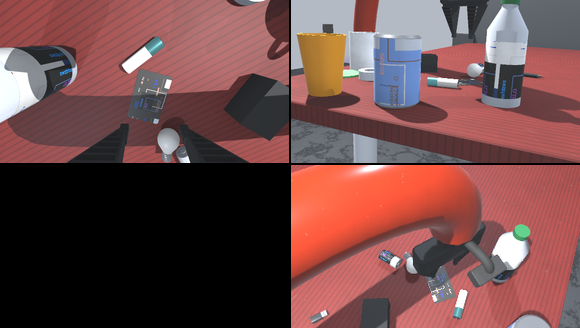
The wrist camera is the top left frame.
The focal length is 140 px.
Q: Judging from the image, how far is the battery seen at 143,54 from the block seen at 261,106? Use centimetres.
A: 16.9 cm
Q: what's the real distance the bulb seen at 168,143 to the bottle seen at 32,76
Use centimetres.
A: 19.1 cm
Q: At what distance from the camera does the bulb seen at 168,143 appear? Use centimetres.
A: 21.7 cm
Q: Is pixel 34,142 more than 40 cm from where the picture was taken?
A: No
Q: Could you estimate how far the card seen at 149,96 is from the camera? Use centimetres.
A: 23.4 cm
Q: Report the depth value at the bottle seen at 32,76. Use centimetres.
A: 13.8 cm
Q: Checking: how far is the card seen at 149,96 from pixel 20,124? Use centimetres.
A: 23.1 cm
